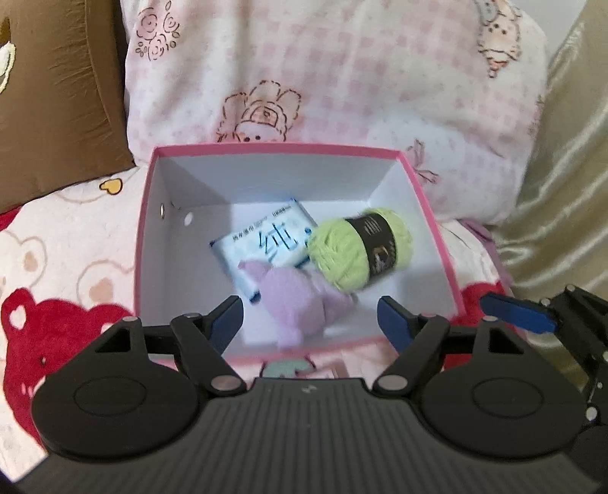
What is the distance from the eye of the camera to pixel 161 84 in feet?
0.885

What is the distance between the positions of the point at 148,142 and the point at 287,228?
21.8 centimetres

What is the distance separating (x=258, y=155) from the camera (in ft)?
0.963

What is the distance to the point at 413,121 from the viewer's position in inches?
13.17

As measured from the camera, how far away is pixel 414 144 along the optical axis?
1.127 feet

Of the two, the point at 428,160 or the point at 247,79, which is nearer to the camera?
the point at 247,79

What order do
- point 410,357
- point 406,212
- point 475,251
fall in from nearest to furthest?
point 410,357 → point 406,212 → point 475,251

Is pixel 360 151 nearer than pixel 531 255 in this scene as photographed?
Yes

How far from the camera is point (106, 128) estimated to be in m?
0.289

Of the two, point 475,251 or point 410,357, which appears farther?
point 475,251

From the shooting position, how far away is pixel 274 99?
309 mm

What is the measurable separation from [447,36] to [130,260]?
1.556 ft

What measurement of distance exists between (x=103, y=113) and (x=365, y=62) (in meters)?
0.337

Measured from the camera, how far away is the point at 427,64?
0.279 m

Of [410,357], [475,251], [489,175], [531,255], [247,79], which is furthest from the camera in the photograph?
[531,255]

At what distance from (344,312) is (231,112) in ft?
0.871

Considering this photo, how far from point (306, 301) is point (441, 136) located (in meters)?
0.279

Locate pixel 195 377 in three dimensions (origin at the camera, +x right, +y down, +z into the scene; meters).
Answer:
(-0.028, 0.035, 0.060)

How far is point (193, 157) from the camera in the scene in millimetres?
272

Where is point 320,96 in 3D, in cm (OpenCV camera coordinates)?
(1.6, -16.5, 31.1)

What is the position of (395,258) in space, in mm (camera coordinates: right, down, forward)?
(101, 27, 311)

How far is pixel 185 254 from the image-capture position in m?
0.317

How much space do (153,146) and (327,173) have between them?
0.231m
